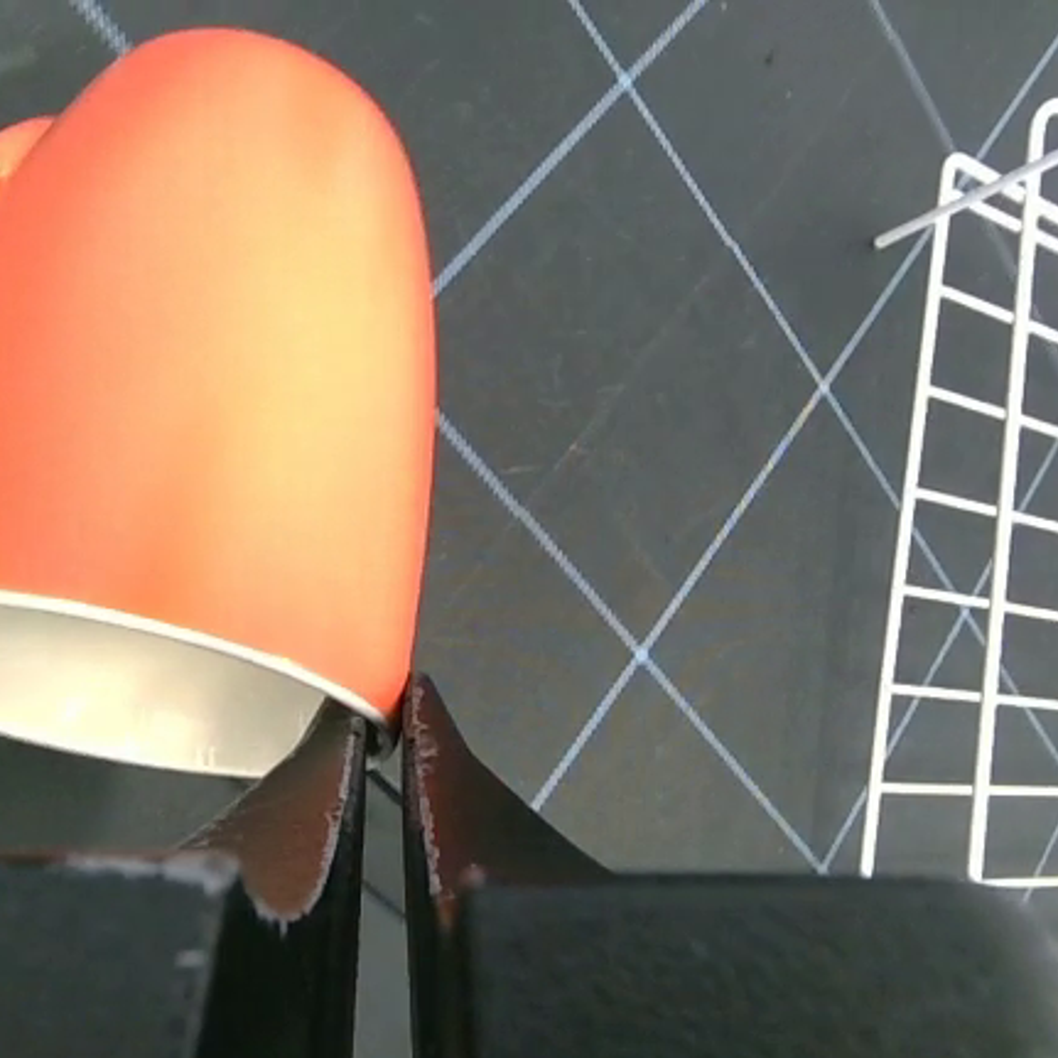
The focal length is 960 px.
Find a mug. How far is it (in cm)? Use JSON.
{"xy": [123, 521], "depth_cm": 10.7}
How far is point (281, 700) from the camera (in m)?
0.163
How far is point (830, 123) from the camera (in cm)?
29.3
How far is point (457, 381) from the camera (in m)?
0.230
